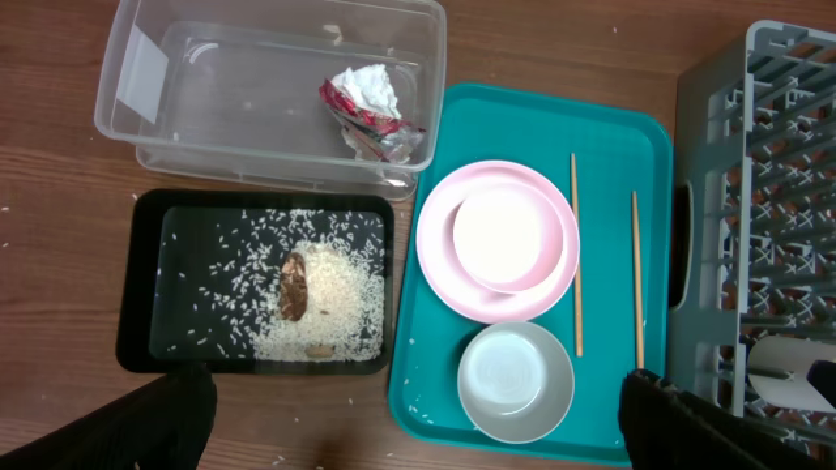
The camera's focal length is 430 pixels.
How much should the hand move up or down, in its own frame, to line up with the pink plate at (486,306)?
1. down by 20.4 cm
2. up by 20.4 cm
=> 1. down by 20.4 cm
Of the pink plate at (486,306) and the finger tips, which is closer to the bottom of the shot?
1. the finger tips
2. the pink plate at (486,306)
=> 1. the finger tips
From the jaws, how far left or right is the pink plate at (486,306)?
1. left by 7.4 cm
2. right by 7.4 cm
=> 2. right by 7.4 cm
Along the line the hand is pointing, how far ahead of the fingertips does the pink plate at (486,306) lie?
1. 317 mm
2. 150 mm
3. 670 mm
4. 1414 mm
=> 1. 317 mm
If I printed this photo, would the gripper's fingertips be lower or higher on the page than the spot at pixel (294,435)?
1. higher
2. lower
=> 1. higher
